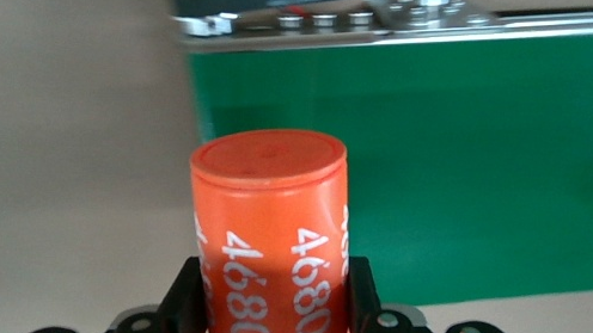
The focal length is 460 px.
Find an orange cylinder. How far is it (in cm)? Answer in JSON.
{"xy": [271, 250], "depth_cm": 12.3}
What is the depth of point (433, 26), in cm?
19.5
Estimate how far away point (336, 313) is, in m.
0.138
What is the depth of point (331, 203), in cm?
12.9
